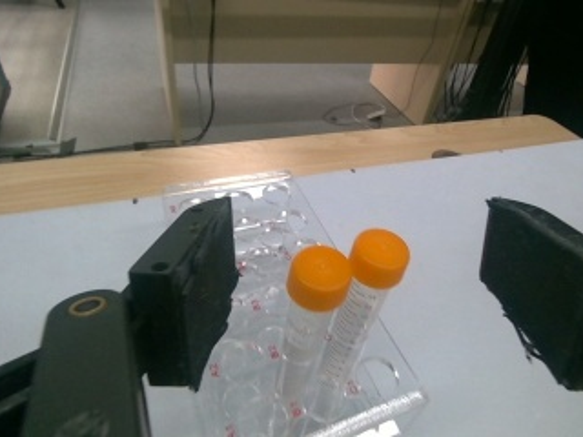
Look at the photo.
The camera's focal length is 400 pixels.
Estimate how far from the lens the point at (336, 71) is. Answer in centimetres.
238.0 cm

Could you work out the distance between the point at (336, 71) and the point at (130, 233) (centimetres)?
230.0 cm

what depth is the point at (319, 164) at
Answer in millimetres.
426 mm

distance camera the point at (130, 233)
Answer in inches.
11.8 in

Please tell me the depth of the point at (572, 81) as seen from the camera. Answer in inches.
44.7 in

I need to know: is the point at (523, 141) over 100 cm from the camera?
No

